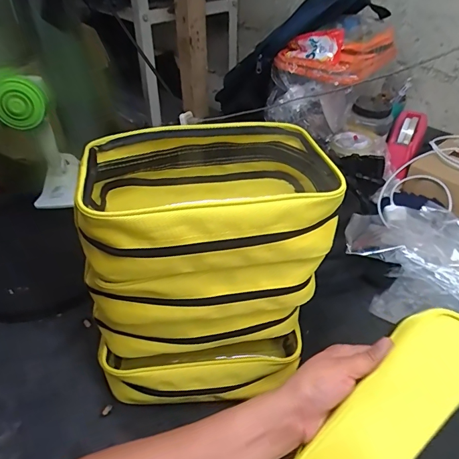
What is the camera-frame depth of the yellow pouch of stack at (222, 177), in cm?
40.7
